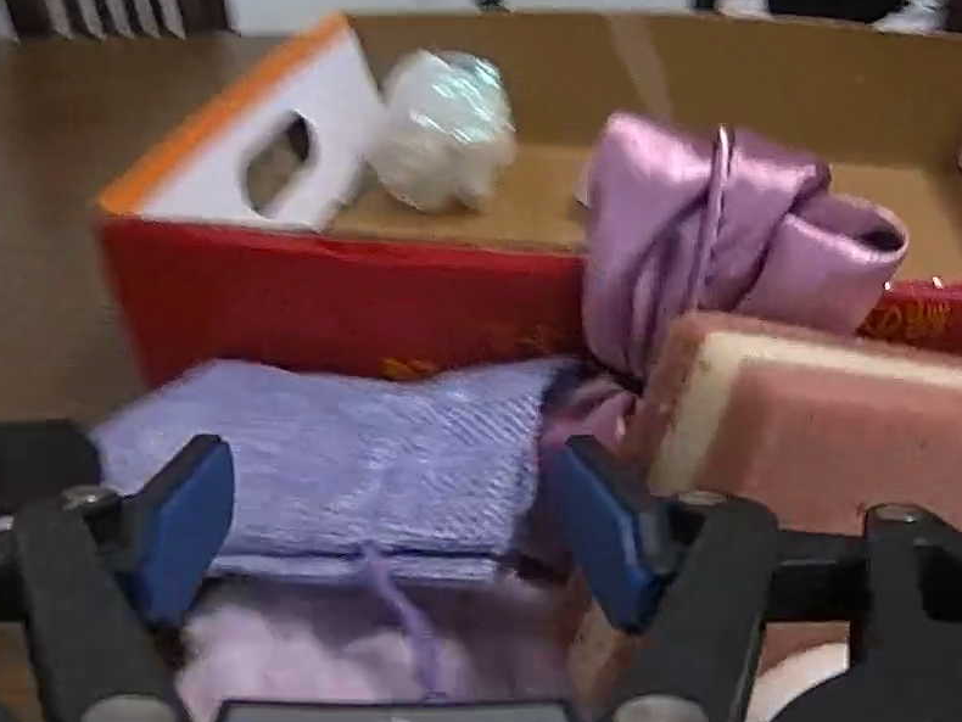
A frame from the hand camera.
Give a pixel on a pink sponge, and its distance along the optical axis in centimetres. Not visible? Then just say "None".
x=862, y=432, 12.4 centimetres
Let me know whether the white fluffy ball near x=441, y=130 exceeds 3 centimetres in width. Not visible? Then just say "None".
yes
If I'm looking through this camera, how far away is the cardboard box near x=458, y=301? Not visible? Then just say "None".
23.2 centimetres
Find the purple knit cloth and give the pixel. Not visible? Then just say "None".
x=362, y=458
